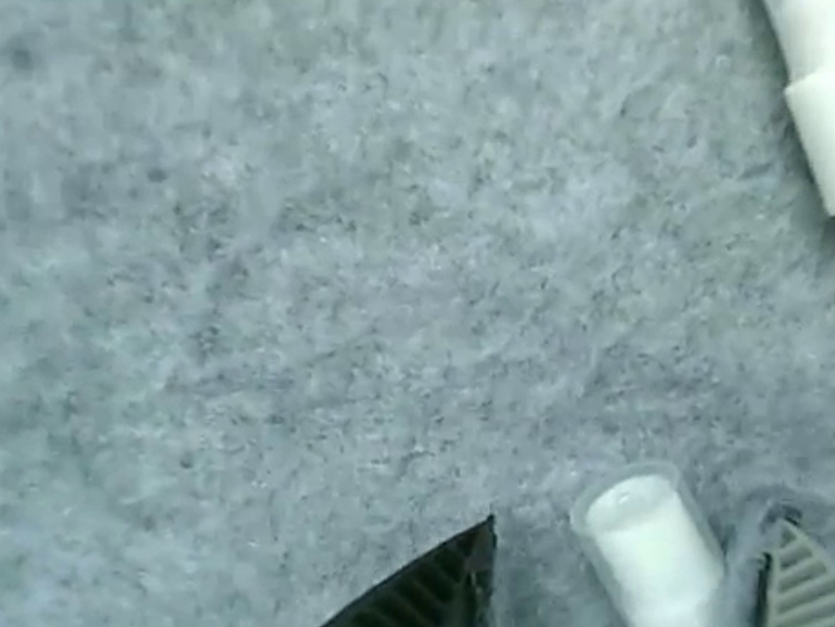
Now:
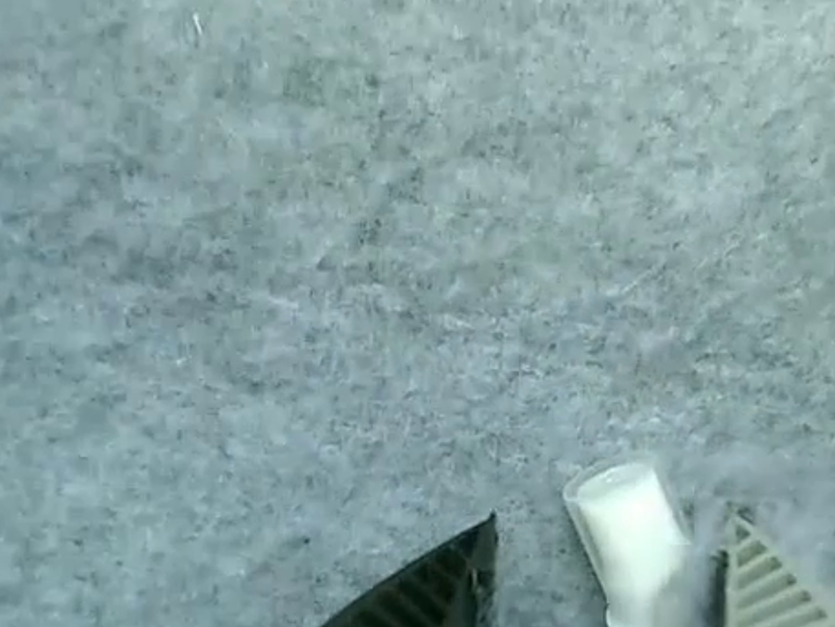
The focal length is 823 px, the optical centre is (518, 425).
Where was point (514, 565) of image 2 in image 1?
out of view
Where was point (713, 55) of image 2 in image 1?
[536, 42]
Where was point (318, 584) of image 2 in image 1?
out of view
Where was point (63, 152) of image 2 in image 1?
out of view
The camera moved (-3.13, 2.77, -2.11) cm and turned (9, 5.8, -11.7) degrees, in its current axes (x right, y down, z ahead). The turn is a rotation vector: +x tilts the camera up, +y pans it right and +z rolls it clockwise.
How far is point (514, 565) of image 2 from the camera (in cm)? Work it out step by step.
Same point in image 1: out of view, so can't triangulate
Depth by eye ≈ 15.0 cm
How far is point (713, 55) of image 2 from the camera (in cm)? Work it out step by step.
Same point in image 1: (536, 42)
Lens distortion: small
With the camera's turn undone = (536, 42) rotated by (-9, -5.8, 11.7) degrees = (515, 192)
Shift in x = 515 - 713 = -198 px
Pixels from centre = 515 - 518 = -3 px
Depth = (focal length × move right - pixels from centre × move ahead) / shift = (823 × (-3.13) - (-3) × (-2.11)) / (-198) = (-2575.99 - 6.33) / (-198) = -2582.32 / (-198) = 13.0 cm
